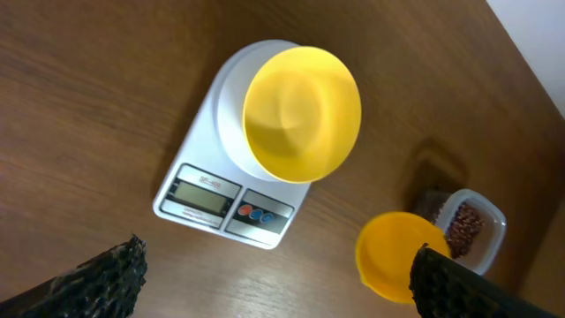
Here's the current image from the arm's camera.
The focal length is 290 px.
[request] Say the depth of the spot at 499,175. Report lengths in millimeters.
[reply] 569 millimetres
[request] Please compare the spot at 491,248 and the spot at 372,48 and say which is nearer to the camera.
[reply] The spot at 372,48
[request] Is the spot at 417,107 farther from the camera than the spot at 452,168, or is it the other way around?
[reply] The spot at 452,168
